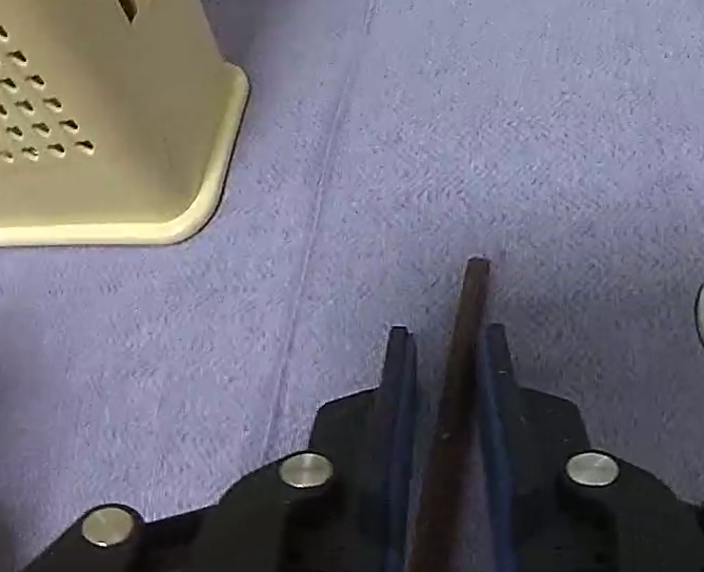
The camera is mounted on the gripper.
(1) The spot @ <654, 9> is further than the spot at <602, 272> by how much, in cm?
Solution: 3.0 cm
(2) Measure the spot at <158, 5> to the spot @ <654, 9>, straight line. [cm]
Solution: 13.9 cm
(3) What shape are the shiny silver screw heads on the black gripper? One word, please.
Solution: Round
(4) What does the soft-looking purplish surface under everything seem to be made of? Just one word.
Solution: Fabric
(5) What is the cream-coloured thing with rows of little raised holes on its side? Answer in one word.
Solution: Grater
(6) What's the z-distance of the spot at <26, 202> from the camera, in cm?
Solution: 16.2 cm
